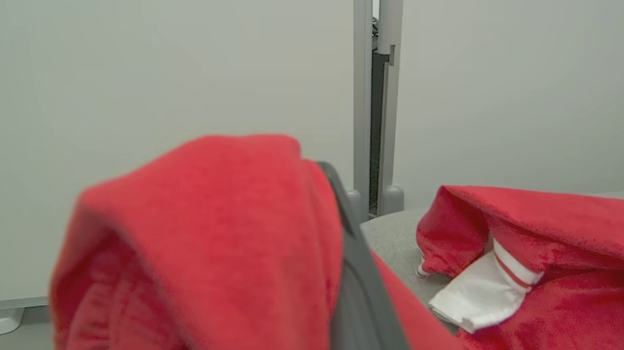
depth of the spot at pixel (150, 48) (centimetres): 60.1
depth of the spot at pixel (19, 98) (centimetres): 60.6
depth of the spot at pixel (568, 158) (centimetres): 77.7
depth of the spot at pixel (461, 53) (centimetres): 66.2
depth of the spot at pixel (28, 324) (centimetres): 81.0
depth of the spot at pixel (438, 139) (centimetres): 73.2
